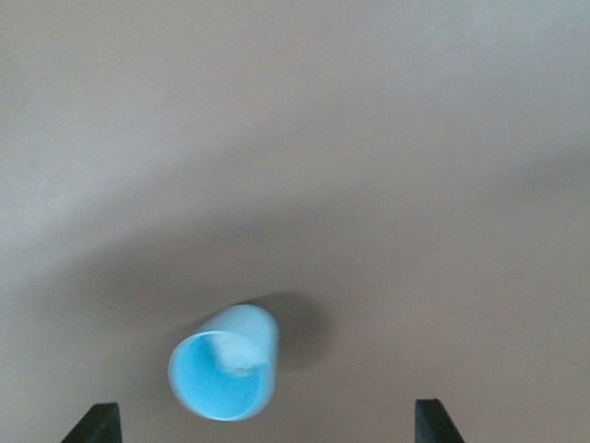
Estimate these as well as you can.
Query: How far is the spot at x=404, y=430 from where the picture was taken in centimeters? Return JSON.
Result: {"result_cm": 45.5}
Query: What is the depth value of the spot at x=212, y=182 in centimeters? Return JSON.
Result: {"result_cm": 42.9}
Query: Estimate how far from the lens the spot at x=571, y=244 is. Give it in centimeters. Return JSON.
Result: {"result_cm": 39.7}
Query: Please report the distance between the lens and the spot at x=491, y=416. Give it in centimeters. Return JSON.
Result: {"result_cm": 44.0}
